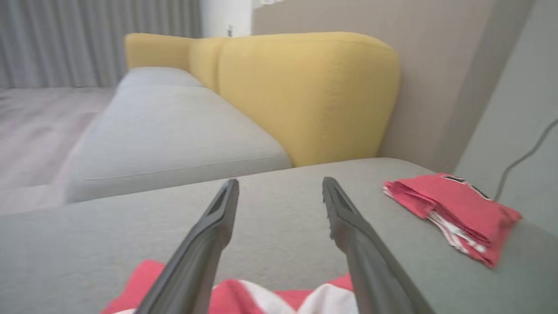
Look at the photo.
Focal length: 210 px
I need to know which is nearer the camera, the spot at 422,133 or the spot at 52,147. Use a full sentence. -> Of the spot at 52,147 and the spot at 422,133, the one nearer the lens is the spot at 422,133.
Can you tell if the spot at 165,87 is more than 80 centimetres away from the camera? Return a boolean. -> True
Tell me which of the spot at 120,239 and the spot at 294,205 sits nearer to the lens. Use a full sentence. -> When the spot at 120,239 and the spot at 294,205 are compared by distance to the camera, the closer is the spot at 120,239.
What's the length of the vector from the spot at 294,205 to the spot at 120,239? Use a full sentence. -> The vector from the spot at 294,205 to the spot at 120,239 has a length of 23.6 centimetres.
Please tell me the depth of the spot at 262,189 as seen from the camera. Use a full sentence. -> The depth of the spot at 262,189 is 38.0 centimetres.
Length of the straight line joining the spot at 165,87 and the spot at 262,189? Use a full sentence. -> distance from the spot at 165,87 to the spot at 262,189 is roughly 115.5 centimetres
